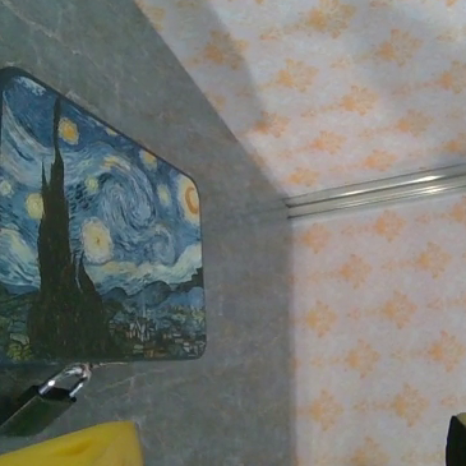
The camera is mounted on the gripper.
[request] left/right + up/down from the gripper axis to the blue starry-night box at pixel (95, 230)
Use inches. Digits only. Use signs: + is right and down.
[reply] (-4.0, 1.0)
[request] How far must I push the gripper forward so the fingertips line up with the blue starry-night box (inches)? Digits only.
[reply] 6.3
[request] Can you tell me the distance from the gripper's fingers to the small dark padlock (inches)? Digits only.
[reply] 8.7
